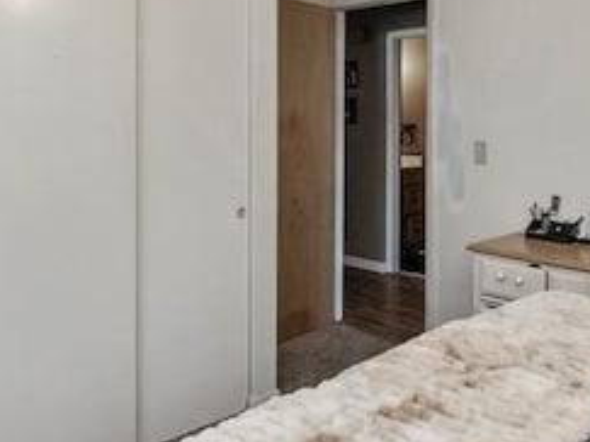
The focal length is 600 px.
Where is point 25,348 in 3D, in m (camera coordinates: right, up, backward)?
(-0.91, -0.41, -2.24)

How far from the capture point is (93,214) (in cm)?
233

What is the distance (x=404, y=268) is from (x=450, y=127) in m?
2.24

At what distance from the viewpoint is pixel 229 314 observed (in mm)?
2853

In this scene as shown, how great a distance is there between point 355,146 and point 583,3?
2.86 metres

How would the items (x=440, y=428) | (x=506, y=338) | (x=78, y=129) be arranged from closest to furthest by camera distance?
(x=440, y=428)
(x=506, y=338)
(x=78, y=129)

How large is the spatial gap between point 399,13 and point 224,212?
3.05m

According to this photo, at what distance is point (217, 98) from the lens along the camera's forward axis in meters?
2.66

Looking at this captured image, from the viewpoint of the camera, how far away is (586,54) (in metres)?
2.71

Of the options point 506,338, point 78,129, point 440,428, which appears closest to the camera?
point 440,428

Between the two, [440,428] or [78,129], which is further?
[78,129]

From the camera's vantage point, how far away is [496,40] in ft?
9.96

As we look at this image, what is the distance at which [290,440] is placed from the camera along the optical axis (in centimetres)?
113

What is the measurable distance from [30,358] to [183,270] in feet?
2.15

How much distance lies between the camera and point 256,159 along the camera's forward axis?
111 inches

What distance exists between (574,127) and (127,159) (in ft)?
6.84

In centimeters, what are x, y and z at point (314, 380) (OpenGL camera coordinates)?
(13, -79, -327)

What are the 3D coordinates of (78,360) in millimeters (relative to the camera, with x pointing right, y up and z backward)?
(-773, -481, -2375)

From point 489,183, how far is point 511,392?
2090 mm

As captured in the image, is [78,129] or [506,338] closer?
[506,338]

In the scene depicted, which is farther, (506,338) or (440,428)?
(506,338)

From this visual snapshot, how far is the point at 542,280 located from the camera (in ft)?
8.44

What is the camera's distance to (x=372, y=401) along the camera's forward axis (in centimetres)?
126
